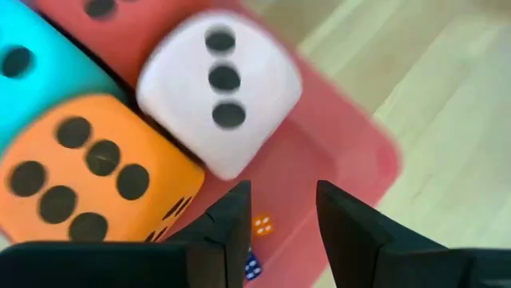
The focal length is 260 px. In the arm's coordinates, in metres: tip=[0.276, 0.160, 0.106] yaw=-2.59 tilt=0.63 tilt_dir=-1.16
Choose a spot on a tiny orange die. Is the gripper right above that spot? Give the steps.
Tiny orange die: pixel (262, 226)
Where the gripper would land: (258, 205)
Offset right in the picture ≈ 0.003 m
Offset up in the picture ≈ -0.016 m
Picture right, in the arm's axes = (cos(yaw), sin(yaw)) = (cos(-2.59), sin(-2.59)) = (-0.852, -0.524)
Picture up, in the arm's axes = (-sin(yaw), cos(yaw)) = (0.524, -0.852)
Move = offset right × picture right + offset up × picture up = 0.003 × (-0.852, -0.524) + (-0.016) × (0.524, -0.852) = (-0.011, 0.012) m
Goal = tip + move = (0.276, 0.160) + (-0.011, 0.012) = (0.265, 0.172) m
Distance to move = √((-0.011)² + 0.012²) = 0.016 m
Lined up (within 0.02 m)? 0.016 < 0.02, so yes
